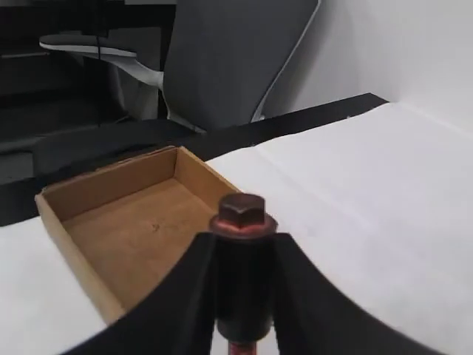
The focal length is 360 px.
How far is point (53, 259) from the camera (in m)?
0.31
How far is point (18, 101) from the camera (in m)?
1.87
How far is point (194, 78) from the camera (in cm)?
99.1
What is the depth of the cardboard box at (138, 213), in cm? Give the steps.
True size ≈ 15.8 cm
Opposite edges: (68, 262), (208, 166)
Size in pixels = √((208 − 68)² + (262 − 166)²) = 170 px
Depth = focal length × true size / size in pixels = 360 × 15.8 / 170 = 33.5 cm
